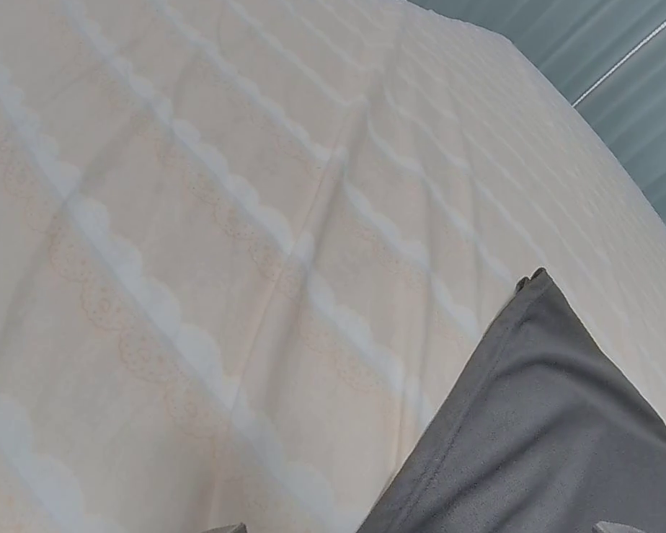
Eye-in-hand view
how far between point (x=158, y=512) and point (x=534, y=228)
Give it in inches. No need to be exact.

15 in

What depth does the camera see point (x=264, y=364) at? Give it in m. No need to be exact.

0.16 m

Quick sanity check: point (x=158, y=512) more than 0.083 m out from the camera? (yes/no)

Yes

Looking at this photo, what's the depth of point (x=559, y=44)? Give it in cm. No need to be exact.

115 cm

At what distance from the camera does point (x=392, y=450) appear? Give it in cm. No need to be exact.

16 cm

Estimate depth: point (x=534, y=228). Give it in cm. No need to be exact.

35 cm

